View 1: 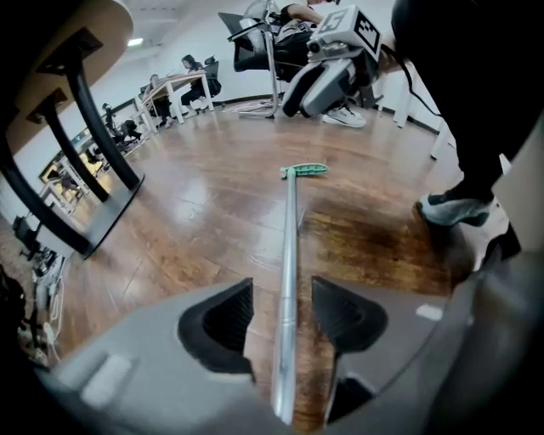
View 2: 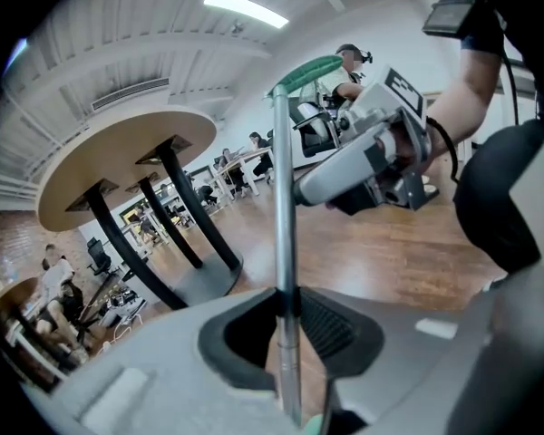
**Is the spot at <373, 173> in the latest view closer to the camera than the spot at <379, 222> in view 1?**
Yes

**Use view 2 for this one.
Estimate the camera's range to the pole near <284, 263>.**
~108 mm

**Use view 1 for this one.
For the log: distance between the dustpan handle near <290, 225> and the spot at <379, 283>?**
~175 mm

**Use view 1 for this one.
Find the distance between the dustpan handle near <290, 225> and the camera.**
~210 mm

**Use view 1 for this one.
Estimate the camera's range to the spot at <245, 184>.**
~321 mm

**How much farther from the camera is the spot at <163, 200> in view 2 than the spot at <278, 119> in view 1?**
1608 mm

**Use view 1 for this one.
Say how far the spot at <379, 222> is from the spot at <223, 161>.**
~486 mm

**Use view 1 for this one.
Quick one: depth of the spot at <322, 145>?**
~442 mm

